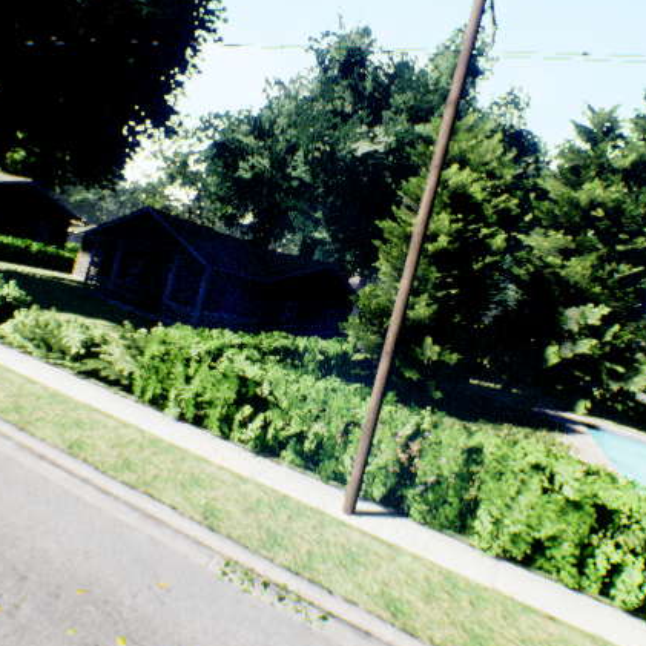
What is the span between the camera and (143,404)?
36.1ft

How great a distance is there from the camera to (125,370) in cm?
1215

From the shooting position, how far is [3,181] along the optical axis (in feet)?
125

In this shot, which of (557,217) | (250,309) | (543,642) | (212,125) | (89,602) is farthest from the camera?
(212,125)

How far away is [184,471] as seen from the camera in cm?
809

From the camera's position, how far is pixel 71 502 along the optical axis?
21.4ft

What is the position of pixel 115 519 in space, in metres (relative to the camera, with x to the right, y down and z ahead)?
(-2.63, 2.46, 6.42)

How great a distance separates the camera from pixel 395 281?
20865 millimetres

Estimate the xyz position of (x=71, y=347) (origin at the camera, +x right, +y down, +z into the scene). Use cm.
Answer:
(-625, 57, 1225)

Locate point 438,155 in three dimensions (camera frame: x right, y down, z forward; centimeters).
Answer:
(188, -275, 785)

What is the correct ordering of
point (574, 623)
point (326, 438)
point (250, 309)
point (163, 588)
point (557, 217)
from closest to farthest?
point (163, 588), point (574, 623), point (326, 438), point (250, 309), point (557, 217)

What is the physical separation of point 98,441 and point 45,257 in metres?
37.3

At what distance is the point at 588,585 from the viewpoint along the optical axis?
8.01 metres

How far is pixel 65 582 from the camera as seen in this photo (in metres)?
5.05

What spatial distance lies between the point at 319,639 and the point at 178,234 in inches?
894

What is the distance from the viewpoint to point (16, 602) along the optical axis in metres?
4.63

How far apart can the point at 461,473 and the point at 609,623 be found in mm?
2639

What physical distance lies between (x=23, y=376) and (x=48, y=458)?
4.01m

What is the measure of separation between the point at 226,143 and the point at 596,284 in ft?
99.8

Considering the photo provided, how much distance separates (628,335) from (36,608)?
36.9 metres

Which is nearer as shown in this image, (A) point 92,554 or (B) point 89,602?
(B) point 89,602

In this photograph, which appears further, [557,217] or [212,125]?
[212,125]

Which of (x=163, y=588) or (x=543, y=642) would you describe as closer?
(x=163, y=588)
